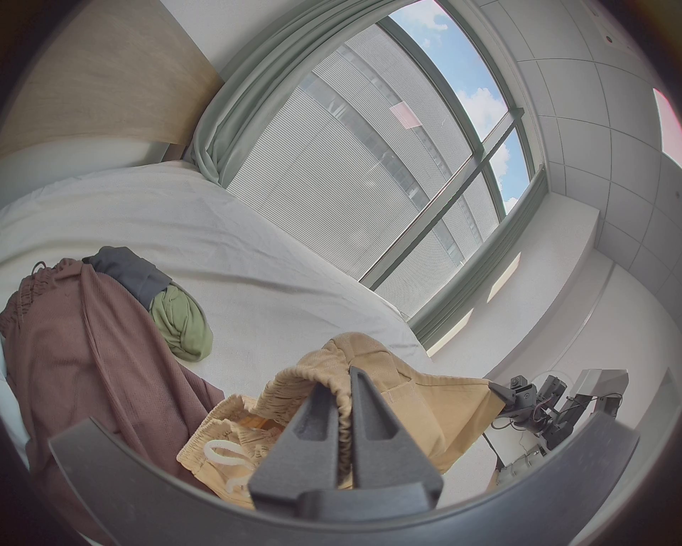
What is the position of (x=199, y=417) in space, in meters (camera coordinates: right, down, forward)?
(-0.180, 0.183, 0.159)

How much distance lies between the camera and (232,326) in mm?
337

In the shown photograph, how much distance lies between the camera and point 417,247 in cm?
150.0

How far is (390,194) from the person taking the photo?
132.1cm

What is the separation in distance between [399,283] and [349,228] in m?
0.68

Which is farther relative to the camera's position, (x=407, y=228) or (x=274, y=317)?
(x=407, y=228)

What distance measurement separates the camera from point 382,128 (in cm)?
105.4

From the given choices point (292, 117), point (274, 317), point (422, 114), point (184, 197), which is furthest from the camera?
point (422, 114)

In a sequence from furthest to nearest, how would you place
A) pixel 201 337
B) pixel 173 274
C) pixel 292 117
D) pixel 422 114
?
pixel 422 114 > pixel 292 117 > pixel 173 274 > pixel 201 337

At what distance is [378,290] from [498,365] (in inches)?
59.12

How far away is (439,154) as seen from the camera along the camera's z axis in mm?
1241

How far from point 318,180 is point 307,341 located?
103.6 cm

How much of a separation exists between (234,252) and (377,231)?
3.756 feet

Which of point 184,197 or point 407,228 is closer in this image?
point 184,197

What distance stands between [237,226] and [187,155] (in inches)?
23.20

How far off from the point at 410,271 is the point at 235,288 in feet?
4.86

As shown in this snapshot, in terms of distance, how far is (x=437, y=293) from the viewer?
180.5 centimetres

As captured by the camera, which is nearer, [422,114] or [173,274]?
[173,274]

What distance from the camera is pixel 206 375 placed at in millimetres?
225

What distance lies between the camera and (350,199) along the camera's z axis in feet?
4.13

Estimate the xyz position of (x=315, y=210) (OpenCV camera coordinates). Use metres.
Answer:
(-0.173, -0.431, 1.228)

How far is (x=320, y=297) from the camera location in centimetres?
74.1

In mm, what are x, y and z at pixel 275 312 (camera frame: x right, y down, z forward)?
(-173, 105, 469)
